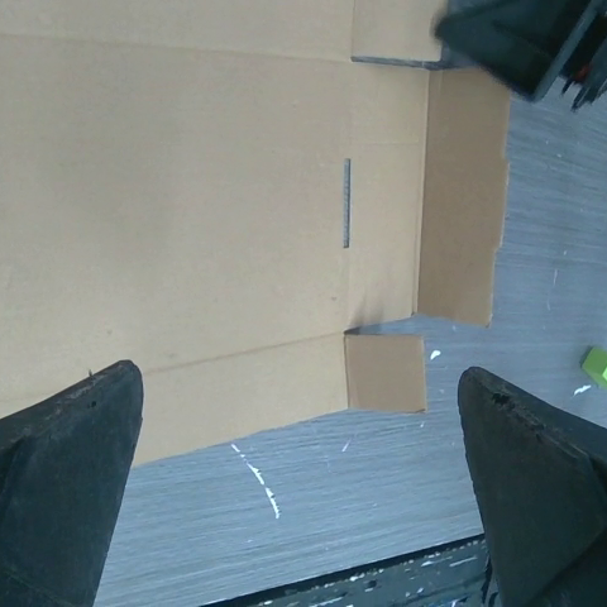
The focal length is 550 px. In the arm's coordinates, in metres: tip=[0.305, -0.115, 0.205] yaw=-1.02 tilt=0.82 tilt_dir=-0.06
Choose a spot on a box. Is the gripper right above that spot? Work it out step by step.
Box: at (190, 192)
Going straight down, the gripper lands at: (125, 272)
Offset right in the picture ≈ 0.040 m
Offset up in the picture ≈ 0.044 m
Picture right, in the arm's axes = (cos(yaw), sin(yaw)) = (cos(-1.02), sin(-1.02)) = (0.523, -0.852)
Picture up, in the arm's axes = (-sin(yaw), cos(yaw)) = (0.852, 0.523)
Move = offset right · picture right + offset up · picture up = 0.040 · (0.523, -0.852) + 0.044 · (0.852, 0.523) = (0.058, -0.011) m
Goal = tip + move = (0.305, -0.115) + (0.058, -0.011) = (0.363, -0.126) m
Distance to move = √(0.058² + (-0.011)²) = 0.059 m
Lined up (within 0.02 m)? 0.059 ≥ 0.02, so no
